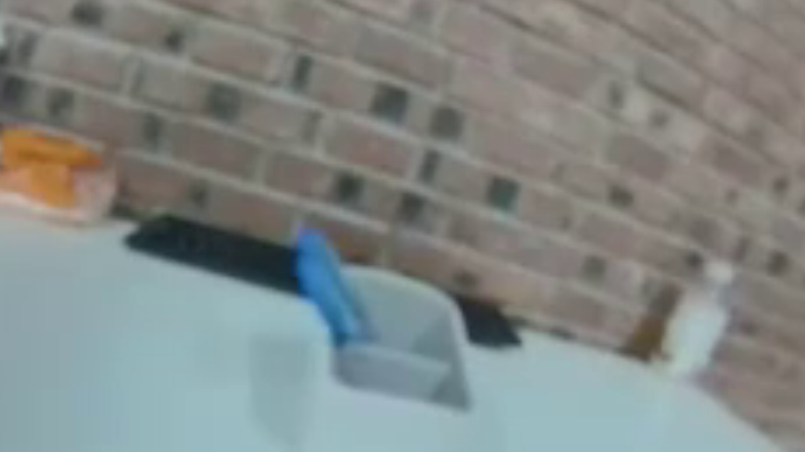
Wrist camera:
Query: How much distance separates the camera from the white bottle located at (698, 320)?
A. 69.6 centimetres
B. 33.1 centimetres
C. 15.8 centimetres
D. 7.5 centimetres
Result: A. 69.6 centimetres
